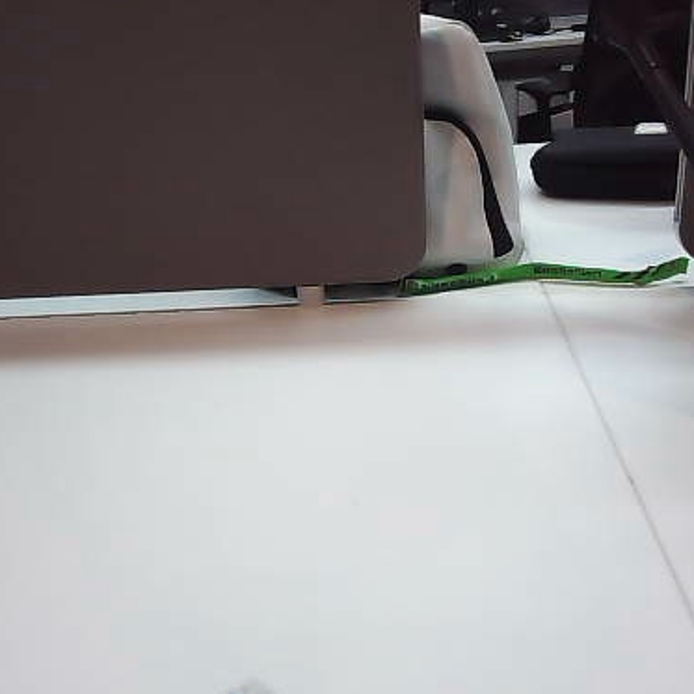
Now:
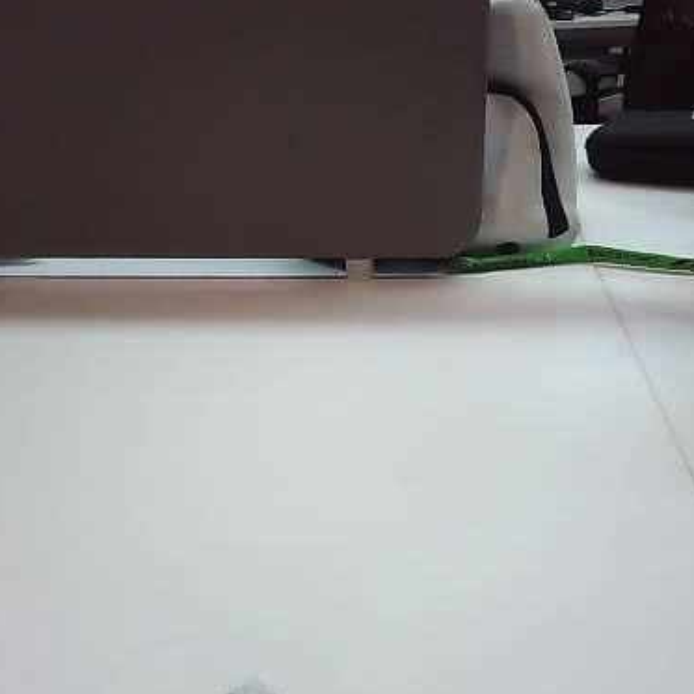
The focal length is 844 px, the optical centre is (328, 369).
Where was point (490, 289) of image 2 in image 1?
[440, 310]
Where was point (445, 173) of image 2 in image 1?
[388, 199]
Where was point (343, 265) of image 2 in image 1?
[295, 293]
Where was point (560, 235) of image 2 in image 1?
[506, 254]
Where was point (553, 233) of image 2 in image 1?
[498, 252]
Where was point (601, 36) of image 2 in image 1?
[551, 55]
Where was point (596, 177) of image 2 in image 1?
[541, 195]
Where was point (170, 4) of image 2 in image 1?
[108, 46]
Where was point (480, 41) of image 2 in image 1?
[414, 70]
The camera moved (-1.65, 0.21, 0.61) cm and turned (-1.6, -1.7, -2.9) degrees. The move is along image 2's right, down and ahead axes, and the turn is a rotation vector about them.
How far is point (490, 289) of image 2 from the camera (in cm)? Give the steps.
Match in image 1: (440, 310)
Lens distortion: small
Without the rotation = (440, 310) rotated by (1.6, 1.7, 2.9) degrees = (469, 292)
Shift in x = 469 - 490 = -21 px
Pixels from centre = 469 - 328 = 141 px
Depth = (focal length * move right - pixels from centre * move ahead) / shift = (844 * (-1.65) - 141 * 0.61) / (-21) = (-1392.6 - 86.01) / (-21) = -1478.61 / (-21) = 70.4 cm
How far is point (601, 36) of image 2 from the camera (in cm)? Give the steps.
Match in image 1: (551, 55)
Lens distortion: small
Without the rotation = (551, 55) rotated by (1.6, 1.7, 2.9) degrees = (597, 38)
Shift in x = 597 - 601 = -4 px, too small to triangulate
Depth ~ 339.2 cm
